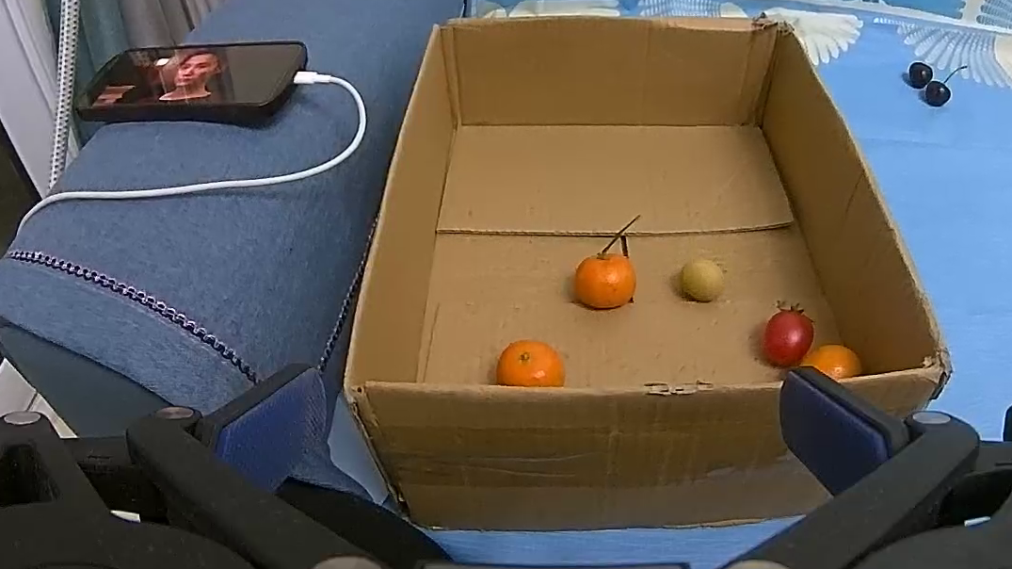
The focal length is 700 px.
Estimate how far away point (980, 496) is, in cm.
7.9
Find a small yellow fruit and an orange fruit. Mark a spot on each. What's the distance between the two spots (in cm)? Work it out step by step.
Small yellow fruit: at (698, 277), depth: about 45.1 cm
Orange fruit: at (526, 362), depth: about 38.3 cm
Difference in the image plane: about 11.7 cm
Depth difference = 45.1 - 38.3 = 6.8 cm
Total distance = sqrt(difference in the image plane^2 + depth difference^2) = sqrt(11.7^2 + 6.8^2) = 13.5 cm
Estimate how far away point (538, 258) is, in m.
0.490
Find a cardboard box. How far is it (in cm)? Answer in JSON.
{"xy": [563, 128], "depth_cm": 59.9}
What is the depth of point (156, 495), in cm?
8.2
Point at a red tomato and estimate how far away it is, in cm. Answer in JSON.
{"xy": [788, 332], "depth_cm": 40.1}
